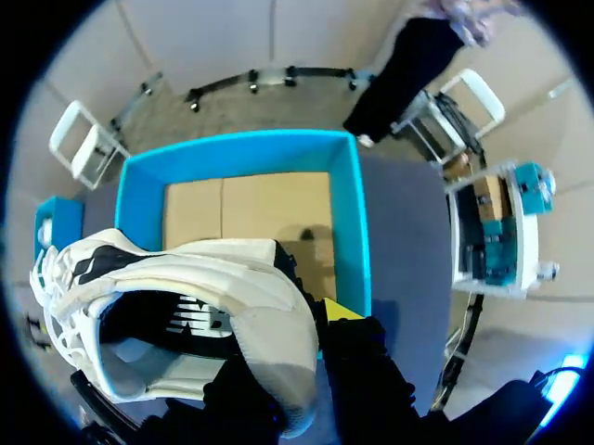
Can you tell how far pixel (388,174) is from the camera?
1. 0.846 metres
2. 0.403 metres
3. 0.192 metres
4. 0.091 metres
2
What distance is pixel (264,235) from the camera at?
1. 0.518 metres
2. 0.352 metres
2
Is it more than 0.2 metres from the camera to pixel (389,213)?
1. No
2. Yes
2
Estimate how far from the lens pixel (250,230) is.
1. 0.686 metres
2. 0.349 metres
2
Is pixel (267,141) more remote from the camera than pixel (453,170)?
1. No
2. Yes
1
